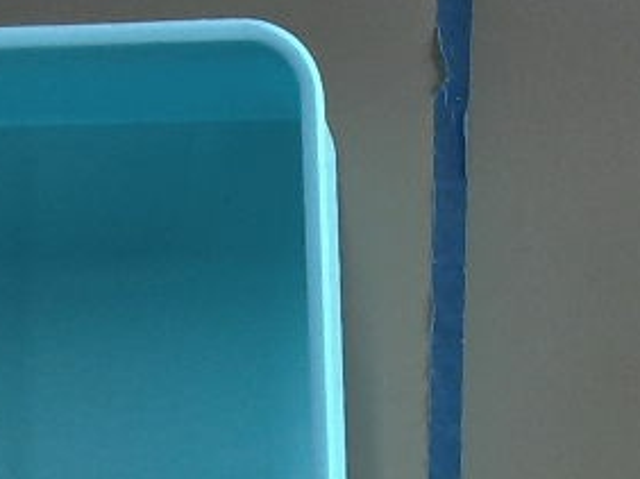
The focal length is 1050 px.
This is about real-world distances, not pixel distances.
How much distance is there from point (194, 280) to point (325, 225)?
8.9 centimetres

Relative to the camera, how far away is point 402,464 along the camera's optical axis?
1.034 ft

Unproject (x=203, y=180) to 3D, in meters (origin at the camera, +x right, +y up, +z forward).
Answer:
(-0.034, 0.017, 0.317)

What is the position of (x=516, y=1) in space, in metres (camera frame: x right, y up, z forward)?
(0.057, 0.070, 0.306)

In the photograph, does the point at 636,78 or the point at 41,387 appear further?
the point at 41,387

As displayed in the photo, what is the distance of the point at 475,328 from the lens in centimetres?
31.1

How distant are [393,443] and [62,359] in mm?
101

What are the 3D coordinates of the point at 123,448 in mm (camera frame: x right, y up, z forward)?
(-58, -62, 323)

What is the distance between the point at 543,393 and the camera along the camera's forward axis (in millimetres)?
309

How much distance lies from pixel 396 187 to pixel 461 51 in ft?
0.146

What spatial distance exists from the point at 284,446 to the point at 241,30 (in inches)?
5.85

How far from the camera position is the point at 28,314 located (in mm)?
325

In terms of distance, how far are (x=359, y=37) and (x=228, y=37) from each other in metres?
0.108

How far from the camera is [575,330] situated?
1.008 ft

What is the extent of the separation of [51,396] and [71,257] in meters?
0.042

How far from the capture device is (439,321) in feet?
1.025

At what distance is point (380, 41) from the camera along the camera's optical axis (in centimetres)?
31.2

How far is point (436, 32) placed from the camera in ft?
1.015

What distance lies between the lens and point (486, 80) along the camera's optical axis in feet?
1.011

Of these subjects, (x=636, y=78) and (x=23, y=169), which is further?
(x=23, y=169)
